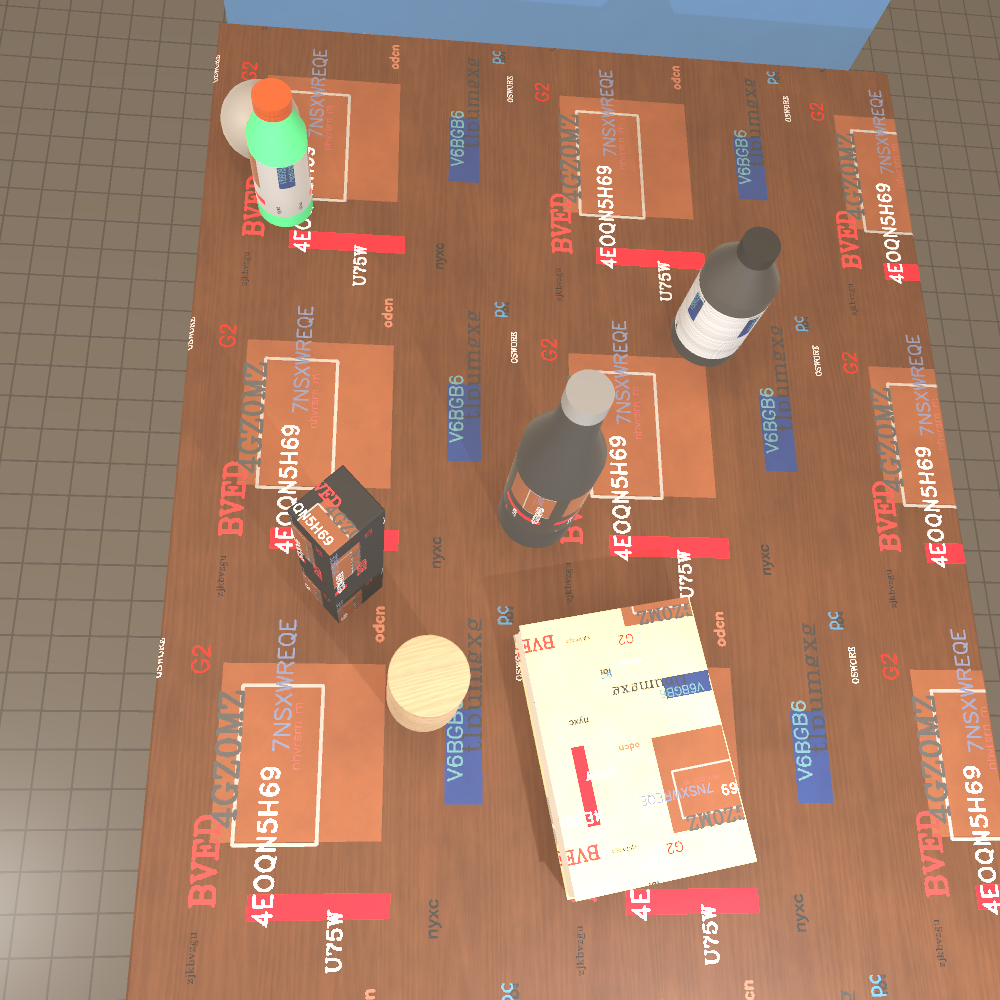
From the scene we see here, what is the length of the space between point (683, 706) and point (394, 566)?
24.4 centimetres

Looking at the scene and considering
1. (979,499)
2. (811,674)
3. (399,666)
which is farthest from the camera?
(979,499)

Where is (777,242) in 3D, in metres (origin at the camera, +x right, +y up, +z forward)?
(0.208, 0.193, 0.789)

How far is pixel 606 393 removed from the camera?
0.64 m

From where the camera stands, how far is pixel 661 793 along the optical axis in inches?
29.75

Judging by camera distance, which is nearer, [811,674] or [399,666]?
[399,666]

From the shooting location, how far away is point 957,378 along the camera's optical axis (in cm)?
183.5

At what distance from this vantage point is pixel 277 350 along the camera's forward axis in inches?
34.32

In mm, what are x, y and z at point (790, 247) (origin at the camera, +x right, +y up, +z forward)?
(265, 231, 963)

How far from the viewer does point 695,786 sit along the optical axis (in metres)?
0.76

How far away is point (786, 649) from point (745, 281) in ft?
0.95

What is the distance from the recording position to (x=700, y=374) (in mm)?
910

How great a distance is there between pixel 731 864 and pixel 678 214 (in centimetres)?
56.1

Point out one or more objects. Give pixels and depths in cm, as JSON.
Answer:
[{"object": "bottle", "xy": [279, 155], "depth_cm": 82.0}]

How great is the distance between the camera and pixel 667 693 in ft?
2.56

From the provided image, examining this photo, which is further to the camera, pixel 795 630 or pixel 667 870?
pixel 795 630

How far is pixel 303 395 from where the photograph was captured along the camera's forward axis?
2.826 feet

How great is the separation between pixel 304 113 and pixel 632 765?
0.63 meters
